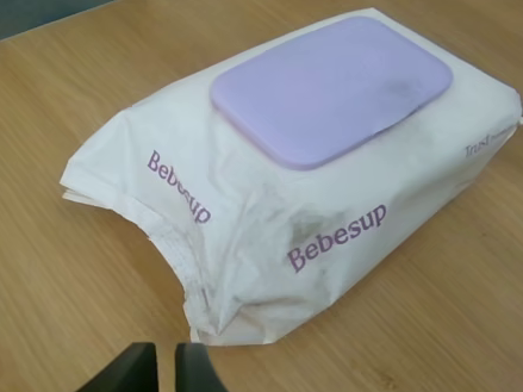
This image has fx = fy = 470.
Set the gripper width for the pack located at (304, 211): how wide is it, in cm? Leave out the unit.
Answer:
12.1
